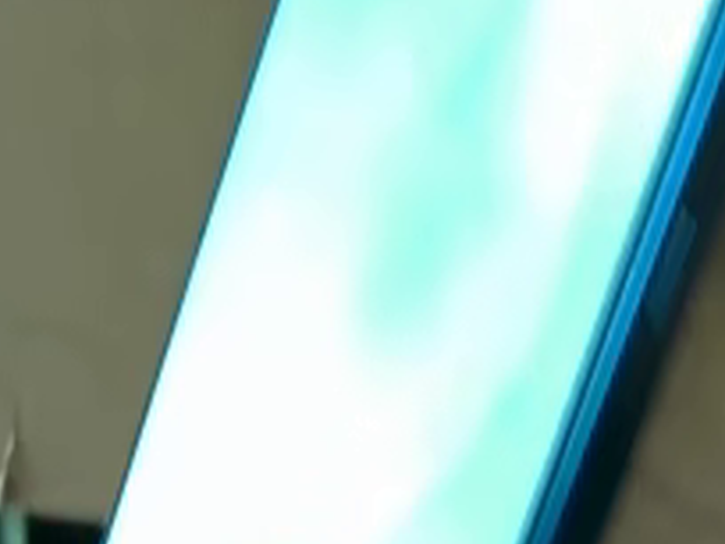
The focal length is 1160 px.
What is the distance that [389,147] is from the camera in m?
0.12

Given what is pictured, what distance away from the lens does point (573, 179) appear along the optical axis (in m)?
0.09

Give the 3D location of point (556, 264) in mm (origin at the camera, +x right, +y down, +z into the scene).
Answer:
(16, -1, 94)

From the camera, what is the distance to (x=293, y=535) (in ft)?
0.39

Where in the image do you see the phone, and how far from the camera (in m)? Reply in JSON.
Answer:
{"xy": [485, 200], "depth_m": 0.103}

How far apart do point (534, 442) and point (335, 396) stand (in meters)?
0.03

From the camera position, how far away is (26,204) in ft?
2.77

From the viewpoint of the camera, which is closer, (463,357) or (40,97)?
(463,357)

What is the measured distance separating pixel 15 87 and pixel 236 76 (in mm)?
162

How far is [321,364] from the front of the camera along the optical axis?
4.72 inches

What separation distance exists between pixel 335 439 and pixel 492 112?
0.118 ft

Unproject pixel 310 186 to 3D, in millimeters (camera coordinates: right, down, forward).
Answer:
(-6, -10, 129)

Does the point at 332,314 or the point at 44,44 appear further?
the point at 44,44

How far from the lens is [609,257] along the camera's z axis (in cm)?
8.9

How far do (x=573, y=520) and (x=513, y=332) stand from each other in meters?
0.02

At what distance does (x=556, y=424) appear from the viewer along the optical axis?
91 millimetres

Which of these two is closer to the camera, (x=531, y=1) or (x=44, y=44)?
(x=531, y=1)

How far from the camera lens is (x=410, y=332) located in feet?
0.36
